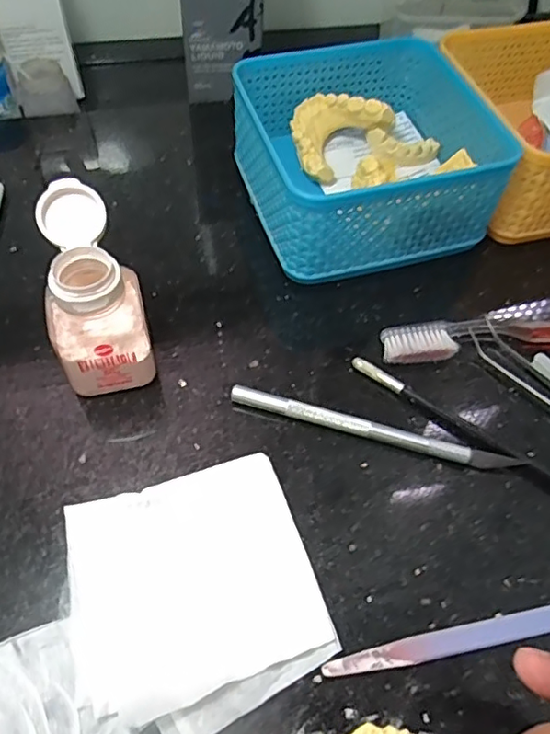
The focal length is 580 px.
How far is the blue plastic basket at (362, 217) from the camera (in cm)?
34.6
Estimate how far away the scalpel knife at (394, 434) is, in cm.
27.5
